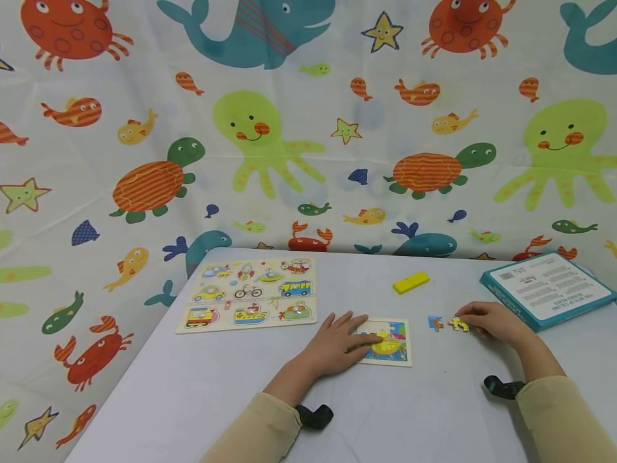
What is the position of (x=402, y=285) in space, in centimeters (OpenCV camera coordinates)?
(22.6, 14.2, 69.7)

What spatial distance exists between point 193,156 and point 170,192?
0.103 meters

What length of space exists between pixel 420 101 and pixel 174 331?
71.9 cm

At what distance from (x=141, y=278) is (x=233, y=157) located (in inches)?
14.36

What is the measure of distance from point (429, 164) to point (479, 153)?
10.2cm

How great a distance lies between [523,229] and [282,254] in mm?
629

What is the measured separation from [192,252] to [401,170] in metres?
0.584

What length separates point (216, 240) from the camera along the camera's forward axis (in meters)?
0.869

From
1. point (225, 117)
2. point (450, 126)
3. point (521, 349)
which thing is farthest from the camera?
point (225, 117)

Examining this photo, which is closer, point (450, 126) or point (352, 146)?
point (450, 126)

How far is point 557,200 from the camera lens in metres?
0.619

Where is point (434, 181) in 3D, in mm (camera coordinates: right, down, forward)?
(294, -129, 671)

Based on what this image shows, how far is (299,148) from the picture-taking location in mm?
671

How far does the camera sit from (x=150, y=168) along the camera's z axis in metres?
0.658

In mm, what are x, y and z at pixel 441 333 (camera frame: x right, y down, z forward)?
(277, 236, 597)

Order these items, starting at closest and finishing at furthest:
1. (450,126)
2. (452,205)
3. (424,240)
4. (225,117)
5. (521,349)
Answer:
(521,349) → (450,126) → (225,117) → (452,205) → (424,240)

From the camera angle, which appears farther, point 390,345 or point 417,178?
point 417,178

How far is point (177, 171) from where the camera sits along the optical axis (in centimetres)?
70.2

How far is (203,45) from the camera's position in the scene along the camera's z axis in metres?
0.553

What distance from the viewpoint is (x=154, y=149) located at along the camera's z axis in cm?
64.9

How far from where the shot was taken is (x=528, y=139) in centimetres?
55.8

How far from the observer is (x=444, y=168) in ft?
2.099

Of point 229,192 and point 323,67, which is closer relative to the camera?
point 323,67
